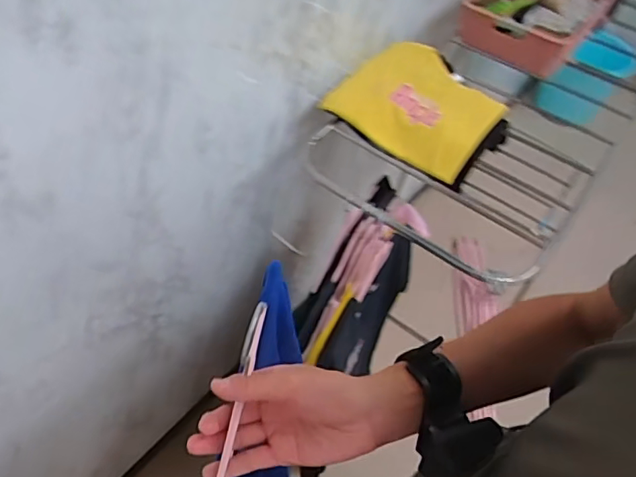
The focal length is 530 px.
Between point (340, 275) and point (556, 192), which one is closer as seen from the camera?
point (340, 275)

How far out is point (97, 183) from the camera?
76.7 centimetres

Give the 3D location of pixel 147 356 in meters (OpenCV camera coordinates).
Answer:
(-0.367, 0.254, 1.146)

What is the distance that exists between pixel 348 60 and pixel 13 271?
74.0 centimetres

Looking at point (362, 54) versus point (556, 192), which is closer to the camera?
point (362, 54)

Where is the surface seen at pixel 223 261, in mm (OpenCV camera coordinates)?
(-207, 51, 1167)

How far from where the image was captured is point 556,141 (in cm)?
154.4

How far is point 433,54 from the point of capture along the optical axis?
1145 millimetres

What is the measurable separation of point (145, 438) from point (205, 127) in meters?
0.852

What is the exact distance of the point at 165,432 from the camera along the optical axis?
4.470ft

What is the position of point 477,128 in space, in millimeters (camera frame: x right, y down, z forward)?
(303, -208, 1011)

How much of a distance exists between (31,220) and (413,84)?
724 mm

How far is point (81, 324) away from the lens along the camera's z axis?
35.35 inches

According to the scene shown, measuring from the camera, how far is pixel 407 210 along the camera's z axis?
1.082 m

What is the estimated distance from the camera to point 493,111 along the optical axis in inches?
40.70

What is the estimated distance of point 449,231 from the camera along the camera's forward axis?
4.045 ft

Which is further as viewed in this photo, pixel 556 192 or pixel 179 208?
pixel 556 192

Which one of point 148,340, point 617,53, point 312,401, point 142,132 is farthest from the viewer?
point 617,53

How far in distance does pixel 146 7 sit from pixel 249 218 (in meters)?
0.537

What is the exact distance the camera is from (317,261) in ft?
5.101

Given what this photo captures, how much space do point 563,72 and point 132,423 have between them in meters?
1.303

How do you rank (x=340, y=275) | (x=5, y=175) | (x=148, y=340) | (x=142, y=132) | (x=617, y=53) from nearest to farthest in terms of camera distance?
(x=5, y=175) < (x=142, y=132) < (x=340, y=275) < (x=148, y=340) < (x=617, y=53)

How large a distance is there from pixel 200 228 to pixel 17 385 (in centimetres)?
39.5
